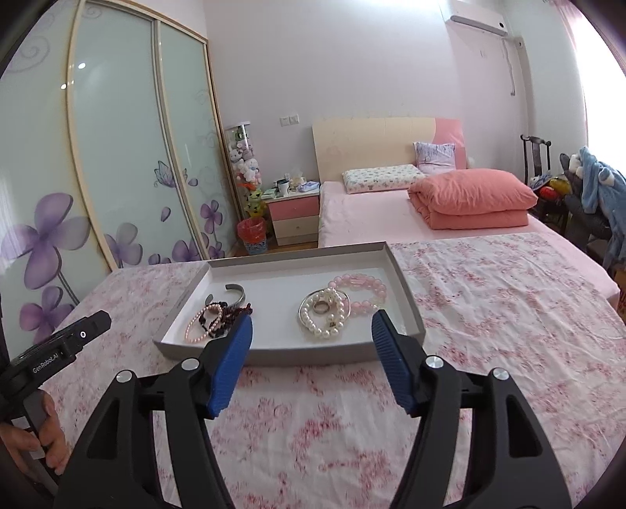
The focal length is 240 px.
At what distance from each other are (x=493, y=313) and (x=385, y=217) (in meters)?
1.143

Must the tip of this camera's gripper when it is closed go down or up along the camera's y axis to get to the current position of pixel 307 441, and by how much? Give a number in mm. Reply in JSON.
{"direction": "down", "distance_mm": 125}

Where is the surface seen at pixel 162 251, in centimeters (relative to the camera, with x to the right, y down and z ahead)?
(-91.4, -1.7, 127.2)

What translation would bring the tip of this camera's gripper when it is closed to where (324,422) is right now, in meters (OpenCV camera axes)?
(0.009, 0.114, 0.049)

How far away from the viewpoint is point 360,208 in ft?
4.975

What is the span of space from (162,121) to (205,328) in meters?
1.595

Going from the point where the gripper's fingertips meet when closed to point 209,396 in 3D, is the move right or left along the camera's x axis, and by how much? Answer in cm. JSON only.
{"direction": "left", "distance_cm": 3.4}

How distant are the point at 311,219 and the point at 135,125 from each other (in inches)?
61.26

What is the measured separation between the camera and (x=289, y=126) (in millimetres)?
2020

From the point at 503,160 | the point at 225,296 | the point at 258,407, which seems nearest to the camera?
the point at 258,407

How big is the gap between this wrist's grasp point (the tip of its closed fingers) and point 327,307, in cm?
19.2

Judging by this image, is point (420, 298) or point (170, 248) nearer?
point (420, 298)

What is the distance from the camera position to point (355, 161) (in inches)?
81.19

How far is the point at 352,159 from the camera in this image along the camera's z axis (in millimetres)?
2057

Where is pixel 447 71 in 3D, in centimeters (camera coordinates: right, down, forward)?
(132.9, -180.9, 158.2)

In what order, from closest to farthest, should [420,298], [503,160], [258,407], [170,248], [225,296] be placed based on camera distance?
[258,407] → [420,298] → [225,296] → [170,248] → [503,160]

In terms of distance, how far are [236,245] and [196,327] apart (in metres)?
2.066

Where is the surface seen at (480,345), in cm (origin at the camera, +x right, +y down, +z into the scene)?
(18.8, 10.2, 20.9)

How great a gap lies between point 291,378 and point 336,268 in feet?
0.667

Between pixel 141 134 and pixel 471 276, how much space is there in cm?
164.0

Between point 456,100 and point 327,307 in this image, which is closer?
point 327,307

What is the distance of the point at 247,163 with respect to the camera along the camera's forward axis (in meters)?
2.015

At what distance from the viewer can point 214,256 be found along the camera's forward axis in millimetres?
1847

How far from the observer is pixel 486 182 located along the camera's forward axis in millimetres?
983

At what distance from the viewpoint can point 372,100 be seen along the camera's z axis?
6.049 ft

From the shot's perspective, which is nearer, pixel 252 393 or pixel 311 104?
pixel 252 393

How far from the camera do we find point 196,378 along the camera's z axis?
0.215 ft
